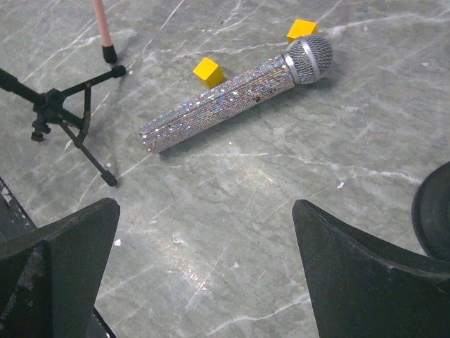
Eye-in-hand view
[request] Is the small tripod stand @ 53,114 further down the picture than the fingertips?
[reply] No
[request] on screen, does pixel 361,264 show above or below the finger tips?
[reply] Below
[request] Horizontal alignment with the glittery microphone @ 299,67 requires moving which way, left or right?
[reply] Right
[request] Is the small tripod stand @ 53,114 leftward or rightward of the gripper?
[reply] Left
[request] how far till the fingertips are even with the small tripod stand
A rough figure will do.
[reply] 21 centimeters
